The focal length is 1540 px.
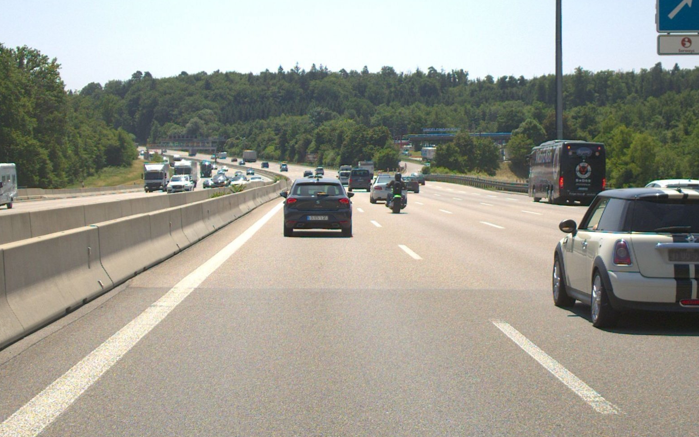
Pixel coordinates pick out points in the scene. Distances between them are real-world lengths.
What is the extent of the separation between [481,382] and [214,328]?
438 cm

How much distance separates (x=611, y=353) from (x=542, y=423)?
4.00 meters

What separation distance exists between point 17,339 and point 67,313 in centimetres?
240

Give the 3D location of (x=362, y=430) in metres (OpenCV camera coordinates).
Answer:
(0.08, 1.28, 9.40)

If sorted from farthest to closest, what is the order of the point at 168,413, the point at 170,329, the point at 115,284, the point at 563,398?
1. the point at 115,284
2. the point at 170,329
3. the point at 563,398
4. the point at 168,413

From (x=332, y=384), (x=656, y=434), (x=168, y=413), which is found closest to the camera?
(x=656, y=434)

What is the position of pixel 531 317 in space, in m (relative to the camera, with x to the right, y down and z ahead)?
(1.98, 1.07, 16.87)

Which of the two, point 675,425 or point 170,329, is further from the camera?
point 170,329

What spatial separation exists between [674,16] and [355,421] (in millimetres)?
51457

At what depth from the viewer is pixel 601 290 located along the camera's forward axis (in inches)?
627

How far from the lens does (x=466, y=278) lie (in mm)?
23199

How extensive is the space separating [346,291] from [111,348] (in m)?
7.19

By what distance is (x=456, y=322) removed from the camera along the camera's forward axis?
53.2 feet

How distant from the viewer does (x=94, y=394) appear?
427 inches

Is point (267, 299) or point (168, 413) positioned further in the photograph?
point (267, 299)

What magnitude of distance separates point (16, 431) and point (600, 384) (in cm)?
448

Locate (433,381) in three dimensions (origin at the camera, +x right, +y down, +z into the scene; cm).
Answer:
(63, 121, 1154)

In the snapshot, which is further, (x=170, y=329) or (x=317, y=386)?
(x=170, y=329)

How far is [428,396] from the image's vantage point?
35.4ft

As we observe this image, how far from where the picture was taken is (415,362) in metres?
12.7

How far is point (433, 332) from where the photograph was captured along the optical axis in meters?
15.2

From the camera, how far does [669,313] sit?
13.6 metres

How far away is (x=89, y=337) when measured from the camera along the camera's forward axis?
14531 millimetres
